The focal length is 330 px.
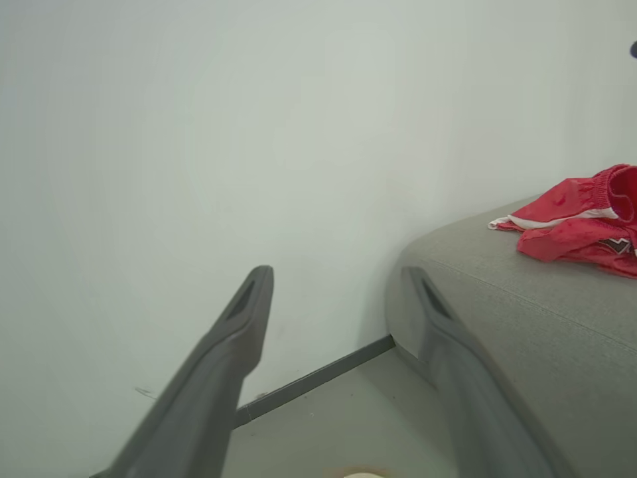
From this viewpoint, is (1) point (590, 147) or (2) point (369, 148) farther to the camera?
(1) point (590, 147)

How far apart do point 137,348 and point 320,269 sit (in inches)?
12.97

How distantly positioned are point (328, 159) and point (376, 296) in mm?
344

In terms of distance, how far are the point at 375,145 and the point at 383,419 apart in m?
0.54

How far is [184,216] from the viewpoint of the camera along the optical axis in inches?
19.43

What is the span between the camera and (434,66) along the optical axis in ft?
2.02

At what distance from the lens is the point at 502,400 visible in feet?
0.19

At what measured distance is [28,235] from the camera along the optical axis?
0.41 metres

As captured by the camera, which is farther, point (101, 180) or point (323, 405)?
point (323, 405)

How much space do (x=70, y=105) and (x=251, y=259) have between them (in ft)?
1.04

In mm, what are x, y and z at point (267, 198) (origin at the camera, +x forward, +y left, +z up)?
(544, 84, 68)

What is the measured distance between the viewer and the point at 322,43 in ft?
1.64

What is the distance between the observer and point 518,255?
50.3cm

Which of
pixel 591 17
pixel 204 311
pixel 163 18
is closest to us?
pixel 163 18

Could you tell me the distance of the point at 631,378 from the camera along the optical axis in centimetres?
33.1

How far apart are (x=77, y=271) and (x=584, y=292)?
678mm

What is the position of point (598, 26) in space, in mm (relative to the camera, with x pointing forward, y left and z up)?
(804, -784, 596)

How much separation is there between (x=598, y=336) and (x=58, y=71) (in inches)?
27.75

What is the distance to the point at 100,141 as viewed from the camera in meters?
0.41

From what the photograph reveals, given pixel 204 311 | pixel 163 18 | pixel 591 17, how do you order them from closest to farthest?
1. pixel 163 18
2. pixel 204 311
3. pixel 591 17

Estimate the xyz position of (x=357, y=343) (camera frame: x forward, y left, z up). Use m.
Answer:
(0.773, -0.092, -0.247)

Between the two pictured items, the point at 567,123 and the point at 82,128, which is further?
the point at 567,123

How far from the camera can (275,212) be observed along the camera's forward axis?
56.1 cm
